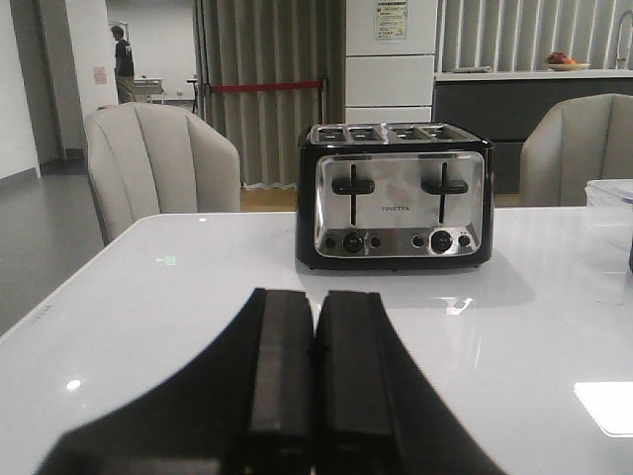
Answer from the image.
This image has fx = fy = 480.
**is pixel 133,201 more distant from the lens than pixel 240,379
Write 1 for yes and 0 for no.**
1

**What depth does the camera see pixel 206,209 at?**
161.3 centimeters

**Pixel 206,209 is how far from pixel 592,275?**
122.1 centimeters

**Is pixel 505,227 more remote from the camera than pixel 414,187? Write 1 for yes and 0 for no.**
1

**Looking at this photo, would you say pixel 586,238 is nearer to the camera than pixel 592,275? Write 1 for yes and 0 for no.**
0

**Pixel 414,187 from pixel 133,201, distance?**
105.2 centimeters

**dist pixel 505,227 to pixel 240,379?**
82.1 centimeters

